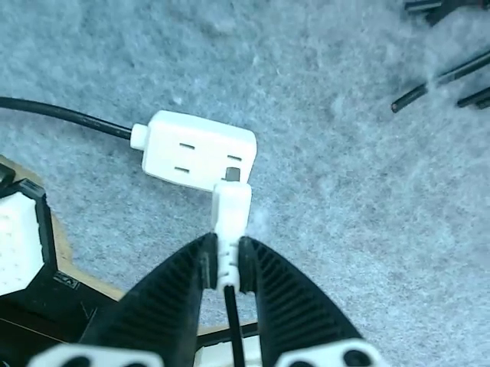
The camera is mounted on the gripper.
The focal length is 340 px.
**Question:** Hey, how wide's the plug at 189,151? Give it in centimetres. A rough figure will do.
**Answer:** ~3 cm

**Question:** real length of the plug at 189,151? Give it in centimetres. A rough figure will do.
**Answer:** ~6 cm

